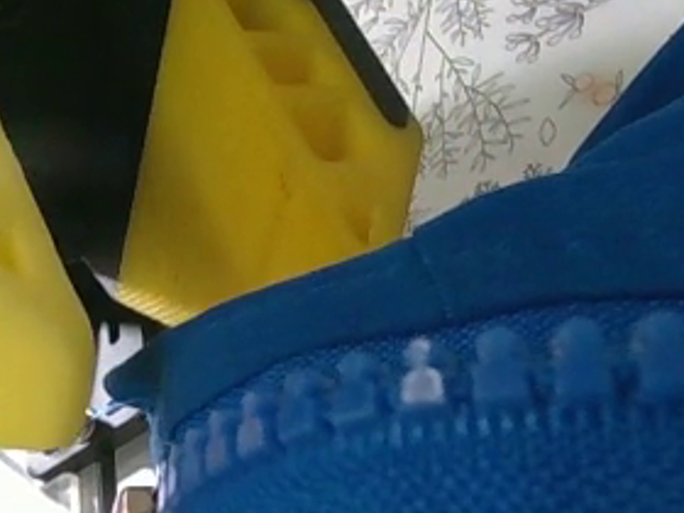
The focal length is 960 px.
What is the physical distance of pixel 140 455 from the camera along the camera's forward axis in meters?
0.333

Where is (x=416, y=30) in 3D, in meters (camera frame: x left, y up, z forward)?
(-0.024, 0.077, 0.347)

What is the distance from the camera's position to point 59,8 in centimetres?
14.7

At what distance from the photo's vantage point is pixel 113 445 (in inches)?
13.49

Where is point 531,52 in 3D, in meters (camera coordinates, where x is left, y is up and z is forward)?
(-0.056, 0.061, 0.310)

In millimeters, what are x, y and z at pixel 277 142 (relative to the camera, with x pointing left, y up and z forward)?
(8, 14, 121)

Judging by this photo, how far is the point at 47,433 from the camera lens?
87 millimetres

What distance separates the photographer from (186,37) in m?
0.137

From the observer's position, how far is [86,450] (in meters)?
0.342

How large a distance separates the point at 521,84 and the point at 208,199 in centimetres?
19.2

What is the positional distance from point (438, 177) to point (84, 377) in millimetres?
233

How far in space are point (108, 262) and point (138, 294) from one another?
0.038 feet

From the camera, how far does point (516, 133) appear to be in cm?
29.9

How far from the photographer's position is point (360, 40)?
14.2 cm

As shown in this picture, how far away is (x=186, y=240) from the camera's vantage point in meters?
0.141
